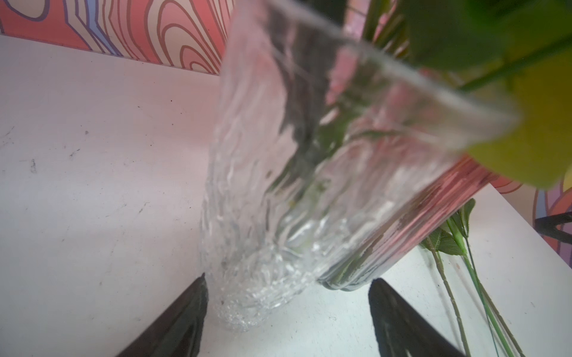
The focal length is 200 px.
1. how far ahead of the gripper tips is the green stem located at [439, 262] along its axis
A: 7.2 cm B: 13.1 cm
B: 13.1 cm
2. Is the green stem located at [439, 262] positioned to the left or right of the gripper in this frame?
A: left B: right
B: right
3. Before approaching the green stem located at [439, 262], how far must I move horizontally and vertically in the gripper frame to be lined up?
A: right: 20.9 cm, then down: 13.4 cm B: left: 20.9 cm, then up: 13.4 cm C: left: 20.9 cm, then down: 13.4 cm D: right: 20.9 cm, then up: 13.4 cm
A: right: 20.9 cm, then down: 13.4 cm
